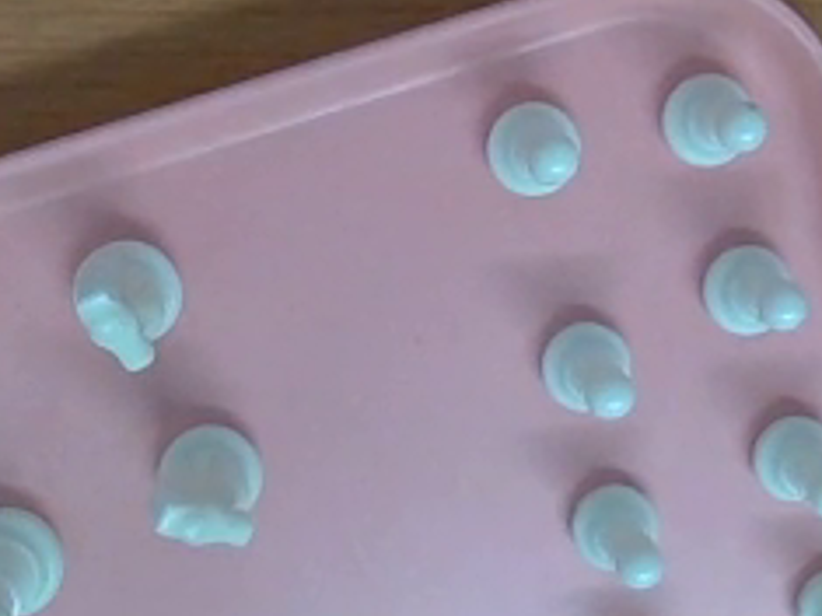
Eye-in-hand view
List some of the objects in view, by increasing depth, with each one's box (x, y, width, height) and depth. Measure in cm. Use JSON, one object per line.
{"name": "white chess piece", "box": [154, 424, 108, 122], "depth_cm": 22.1}
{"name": "white chess piece", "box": [73, 242, 109, 129], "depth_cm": 22.5}
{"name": "white chess piece", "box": [486, 102, 95, 94], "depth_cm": 22.8}
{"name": "white chess piece", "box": [661, 74, 109, 94], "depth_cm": 23.2}
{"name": "white chess piece", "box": [542, 322, 95, 98], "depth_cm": 23.3}
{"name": "white chess piece", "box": [703, 245, 109, 91], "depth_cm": 23.8}
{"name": "white chess piece", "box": [570, 483, 95, 105], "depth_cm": 24.6}

